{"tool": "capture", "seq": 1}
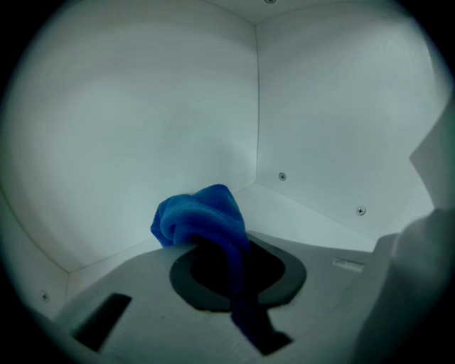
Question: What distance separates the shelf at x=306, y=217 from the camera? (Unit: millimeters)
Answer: 141 mm or so.

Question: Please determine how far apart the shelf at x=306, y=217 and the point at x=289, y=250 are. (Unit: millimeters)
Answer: roughly 109 mm

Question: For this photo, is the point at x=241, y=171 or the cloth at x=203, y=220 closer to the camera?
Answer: That would be the cloth at x=203, y=220.

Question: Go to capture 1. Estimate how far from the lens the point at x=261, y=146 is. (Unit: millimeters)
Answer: I'd say 183 mm.

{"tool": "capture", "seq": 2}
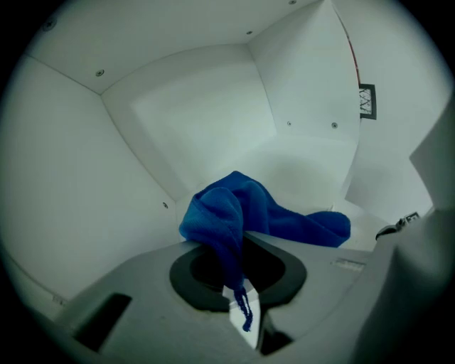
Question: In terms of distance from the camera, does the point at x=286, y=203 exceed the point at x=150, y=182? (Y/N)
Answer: N

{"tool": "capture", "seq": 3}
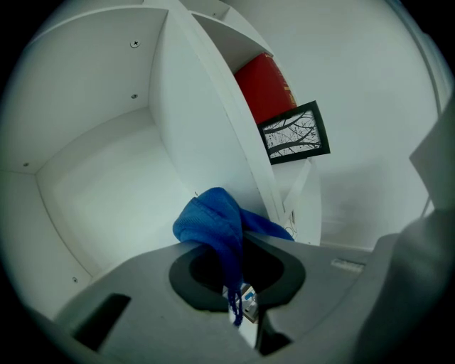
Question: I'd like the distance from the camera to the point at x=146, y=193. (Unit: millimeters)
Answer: Estimated at 228 mm.

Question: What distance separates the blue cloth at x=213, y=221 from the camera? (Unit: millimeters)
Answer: 89 mm or so.

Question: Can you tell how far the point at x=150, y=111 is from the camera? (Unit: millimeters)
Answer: It's 210 mm away.

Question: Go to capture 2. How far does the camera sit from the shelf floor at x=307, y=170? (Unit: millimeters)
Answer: 189 mm.

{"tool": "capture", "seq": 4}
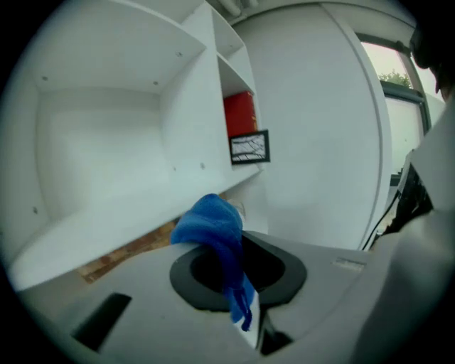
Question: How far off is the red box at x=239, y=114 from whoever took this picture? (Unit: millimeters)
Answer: Roughly 370 mm.

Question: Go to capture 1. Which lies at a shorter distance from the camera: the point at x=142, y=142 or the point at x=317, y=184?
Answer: Looks like the point at x=142, y=142.

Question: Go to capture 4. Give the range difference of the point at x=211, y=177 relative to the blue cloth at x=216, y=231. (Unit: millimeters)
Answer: Close to 152 mm.

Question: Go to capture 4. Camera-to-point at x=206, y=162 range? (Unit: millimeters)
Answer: 234 mm.

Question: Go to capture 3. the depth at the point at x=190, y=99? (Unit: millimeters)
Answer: Approximately 97 mm.

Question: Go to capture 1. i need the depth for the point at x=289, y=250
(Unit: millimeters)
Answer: Its depth is about 62 mm.

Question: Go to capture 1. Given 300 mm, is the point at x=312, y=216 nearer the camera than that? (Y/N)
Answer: Y

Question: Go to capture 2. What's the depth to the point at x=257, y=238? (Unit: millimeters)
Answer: The point at x=257, y=238 sits about 84 mm away.

